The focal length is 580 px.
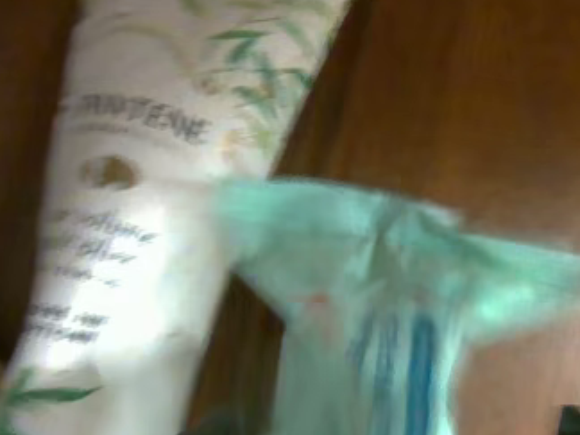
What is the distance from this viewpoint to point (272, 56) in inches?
6.16

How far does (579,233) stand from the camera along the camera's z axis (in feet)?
0.603

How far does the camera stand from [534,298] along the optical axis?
181mm

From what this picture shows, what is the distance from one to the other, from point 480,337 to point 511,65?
0.093 metres

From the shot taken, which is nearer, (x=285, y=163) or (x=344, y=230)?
(x=344, y=230)

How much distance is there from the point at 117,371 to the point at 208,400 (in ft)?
0.147

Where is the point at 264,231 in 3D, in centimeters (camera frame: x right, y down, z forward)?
(-0.6, 0.4, 16.0)

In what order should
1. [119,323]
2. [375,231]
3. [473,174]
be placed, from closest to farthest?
[119,323] < [375,231] < [473,174]

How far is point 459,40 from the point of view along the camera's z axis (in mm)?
192

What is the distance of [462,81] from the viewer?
190 millimetres

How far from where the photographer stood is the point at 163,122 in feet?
0.484

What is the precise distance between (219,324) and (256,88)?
0.071m

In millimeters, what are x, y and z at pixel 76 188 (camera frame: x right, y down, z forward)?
(-49, -7, 148)

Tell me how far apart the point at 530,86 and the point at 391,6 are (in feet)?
0.181

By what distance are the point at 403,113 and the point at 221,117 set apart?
0.067 metres

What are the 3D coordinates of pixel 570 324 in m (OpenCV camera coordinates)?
(0.093, 0.036, 0.180)

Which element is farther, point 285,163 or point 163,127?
point 285,163

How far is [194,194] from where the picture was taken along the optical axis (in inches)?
5.84

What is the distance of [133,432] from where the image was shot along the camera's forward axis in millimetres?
140

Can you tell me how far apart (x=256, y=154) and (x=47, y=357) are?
0.067 meters

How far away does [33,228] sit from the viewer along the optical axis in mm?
186

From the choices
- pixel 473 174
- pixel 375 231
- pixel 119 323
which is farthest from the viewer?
pixel 473 174
